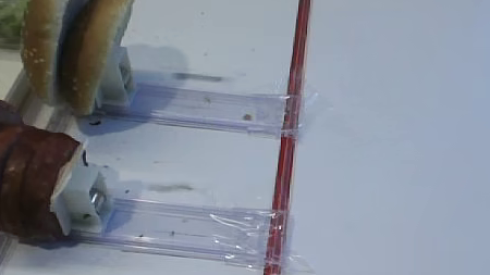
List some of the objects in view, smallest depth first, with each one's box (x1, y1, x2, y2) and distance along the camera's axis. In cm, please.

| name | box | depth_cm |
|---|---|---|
| brown burger patty | [22, 133, 79, 238] | 29.2 |
| brown burger patty | [0, 126, 51, 237] | 29.3 |
| clear plastic channel | [89, 83, 296, 138] | 40.1 |

